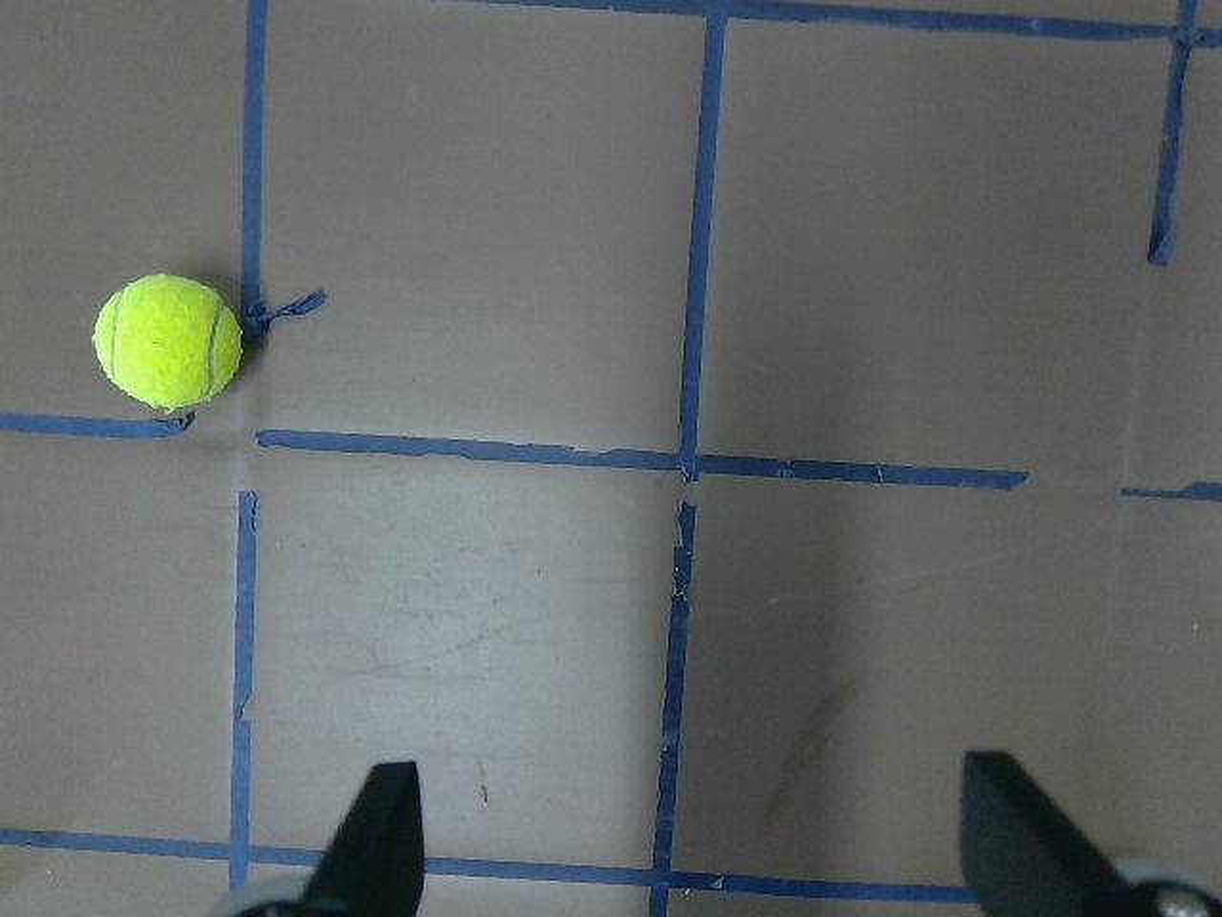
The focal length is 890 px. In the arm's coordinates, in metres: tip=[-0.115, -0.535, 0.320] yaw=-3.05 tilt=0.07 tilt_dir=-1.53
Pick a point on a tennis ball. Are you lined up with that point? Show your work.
Tennis ball: at (167, 339)
Going straight down, the gripper lands at: (642, 540)
Gap right in the picture ≈ -0.224 m
Gap up in the picture ≈ 0.108 m
Picture right, in the arm's axes = (cos(yaw), sin(yaw)) = (cos(-3.05), sin(-3.05)) = (-0.996, -0.091)
Picture up, in the arm's axes = (-sin(yaw), cos(yaw)) = (0.091, -0.996)
Move = gap right × picture right + gap up × picture up = -0.224 × (-0.996, -0.091) + 0.108 × (0.091, -0.996) = (0.233, -0.087) m
New position = tip + move = (-0.115, -0.535) + (0.233, -0.087) = (0.118, -0.622) m
Length of the move = √(0.233² + (-0.087)²) = 0.249 m
Lined up (within 0.02 m)? 0.249 ≥ 0.02, so no
